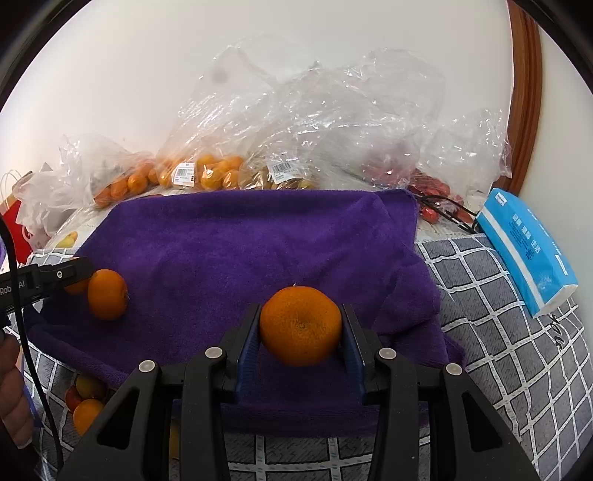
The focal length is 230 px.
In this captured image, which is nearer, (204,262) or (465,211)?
(204,262)

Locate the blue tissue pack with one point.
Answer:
(526, 252)

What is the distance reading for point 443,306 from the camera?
15.7 cm

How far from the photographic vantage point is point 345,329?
0.10 meters

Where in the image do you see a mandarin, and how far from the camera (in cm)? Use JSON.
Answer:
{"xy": [300, 326], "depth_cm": 9.4}

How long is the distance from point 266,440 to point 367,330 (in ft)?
0.29

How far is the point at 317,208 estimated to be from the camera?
0.23 meters

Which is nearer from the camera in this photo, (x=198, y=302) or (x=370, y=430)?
(x=370, y=430)

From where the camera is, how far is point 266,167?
0.936 feet

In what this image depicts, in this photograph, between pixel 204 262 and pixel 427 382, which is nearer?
pixel 427 382

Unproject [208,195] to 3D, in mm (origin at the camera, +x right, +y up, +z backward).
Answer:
(-102, 63, -235)

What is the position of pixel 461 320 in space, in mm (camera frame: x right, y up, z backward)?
(127, -54, -142)

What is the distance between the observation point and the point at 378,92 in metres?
0.16

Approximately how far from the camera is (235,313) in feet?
0.53

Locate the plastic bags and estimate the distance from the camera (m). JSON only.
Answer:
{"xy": [333, 130], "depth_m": 0.237}

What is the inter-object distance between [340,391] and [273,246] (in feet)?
0.46

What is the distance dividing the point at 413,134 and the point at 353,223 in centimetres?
12.8

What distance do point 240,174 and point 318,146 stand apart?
11.8 centimetres

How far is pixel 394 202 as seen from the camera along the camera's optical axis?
24.5 cm

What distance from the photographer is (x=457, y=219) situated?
25.1 cm
